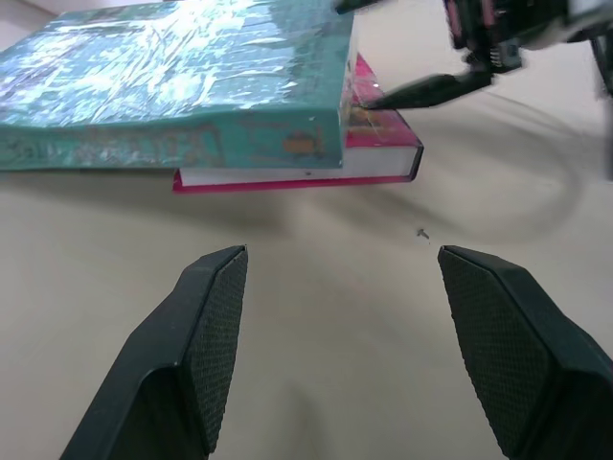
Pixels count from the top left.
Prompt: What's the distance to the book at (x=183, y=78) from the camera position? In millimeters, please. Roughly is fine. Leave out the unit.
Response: 200

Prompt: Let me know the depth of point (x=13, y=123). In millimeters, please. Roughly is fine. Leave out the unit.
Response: 193

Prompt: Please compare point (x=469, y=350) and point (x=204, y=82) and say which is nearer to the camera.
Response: point (x=469, y=350)

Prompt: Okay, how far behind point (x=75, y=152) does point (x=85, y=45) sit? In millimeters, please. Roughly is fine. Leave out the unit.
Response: 62

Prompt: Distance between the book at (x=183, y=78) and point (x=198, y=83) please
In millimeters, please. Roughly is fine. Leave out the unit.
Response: 14

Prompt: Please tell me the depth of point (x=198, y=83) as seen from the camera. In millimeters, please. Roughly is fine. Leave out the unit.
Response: 193

